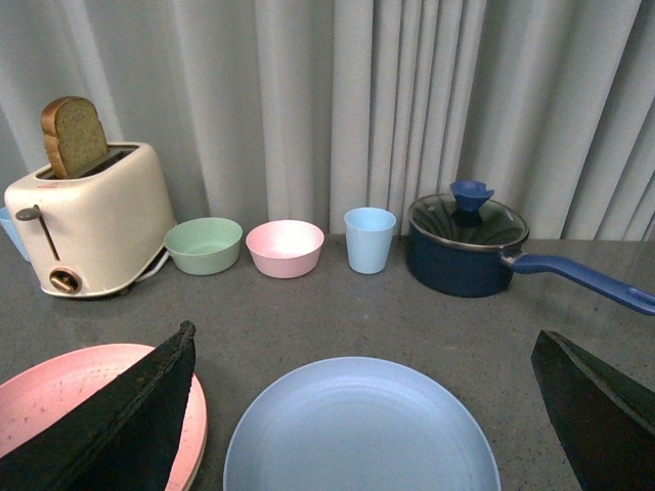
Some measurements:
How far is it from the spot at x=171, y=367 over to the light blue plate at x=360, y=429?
about 33.6 cm

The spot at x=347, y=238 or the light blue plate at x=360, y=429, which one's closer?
the light blue plate at x=360, y=429

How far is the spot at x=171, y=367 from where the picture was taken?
about 8.5 cm

